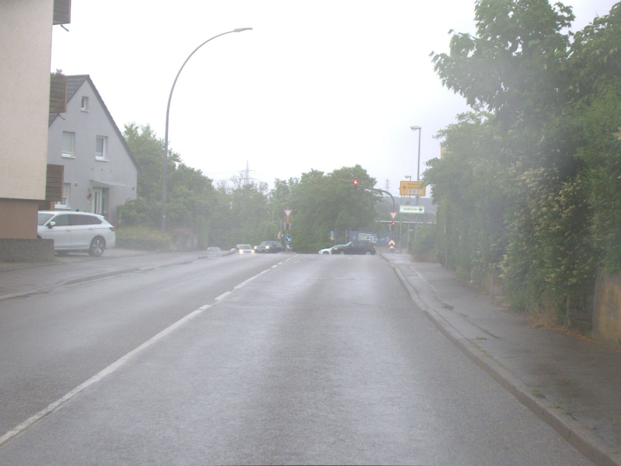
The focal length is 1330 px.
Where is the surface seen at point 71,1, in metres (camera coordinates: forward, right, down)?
(40.24, -7.23, -6.96)

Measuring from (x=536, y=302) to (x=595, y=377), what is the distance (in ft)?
28.1

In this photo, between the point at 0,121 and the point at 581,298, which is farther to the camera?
the point at 0,121

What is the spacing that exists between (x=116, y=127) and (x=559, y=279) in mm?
54748

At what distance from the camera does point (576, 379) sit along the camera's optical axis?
1201 cm

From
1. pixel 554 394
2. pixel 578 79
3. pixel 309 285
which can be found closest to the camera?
pixel 554 394

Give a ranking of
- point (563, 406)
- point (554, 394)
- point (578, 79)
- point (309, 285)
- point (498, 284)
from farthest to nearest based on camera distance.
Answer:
point (309, 285) → point (498, 284) → point (578, 79) → point (554, 394) → point (563, 406)

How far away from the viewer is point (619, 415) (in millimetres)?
9869

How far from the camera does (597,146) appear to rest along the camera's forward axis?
56.2 feet

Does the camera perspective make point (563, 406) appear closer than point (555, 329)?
Yes

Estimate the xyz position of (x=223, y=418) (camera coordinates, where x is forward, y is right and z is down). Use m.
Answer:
(10.07, -0.66, 1.39)

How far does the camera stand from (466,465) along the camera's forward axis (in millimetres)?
8304

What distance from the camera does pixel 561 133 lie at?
655 inches

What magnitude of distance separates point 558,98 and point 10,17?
23.5 metres

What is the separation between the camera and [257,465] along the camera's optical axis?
8.20 m

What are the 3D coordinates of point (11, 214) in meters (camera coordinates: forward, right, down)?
(38.18, -8.59, -0.52)

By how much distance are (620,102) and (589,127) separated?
123 centimetres

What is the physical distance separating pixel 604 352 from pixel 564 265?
3.30 meters

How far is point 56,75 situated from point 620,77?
82.7ft

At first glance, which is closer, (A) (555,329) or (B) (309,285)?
(A) (555,329)

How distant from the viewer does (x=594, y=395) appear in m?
10.8

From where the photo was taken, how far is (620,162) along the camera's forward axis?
1466 centimetres

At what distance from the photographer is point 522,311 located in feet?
70.7
